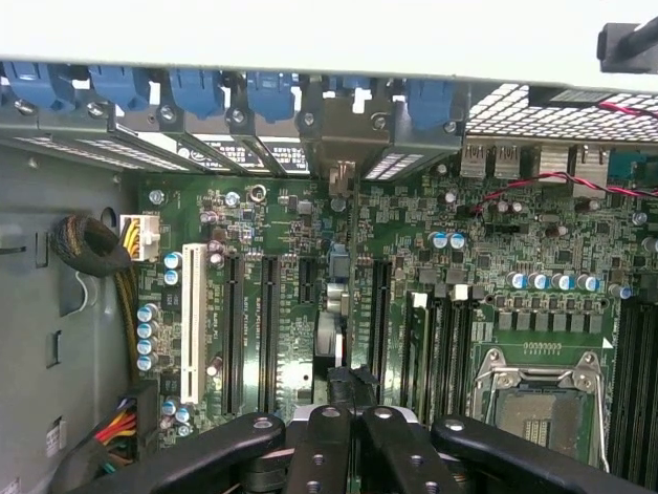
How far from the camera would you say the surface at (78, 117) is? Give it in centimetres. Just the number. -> 12
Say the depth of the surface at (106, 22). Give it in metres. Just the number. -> 0.08
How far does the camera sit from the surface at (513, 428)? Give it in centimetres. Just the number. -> 24
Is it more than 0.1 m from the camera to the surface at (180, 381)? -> yes
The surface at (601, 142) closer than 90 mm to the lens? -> no
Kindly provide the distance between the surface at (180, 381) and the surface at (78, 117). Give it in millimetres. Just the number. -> 158
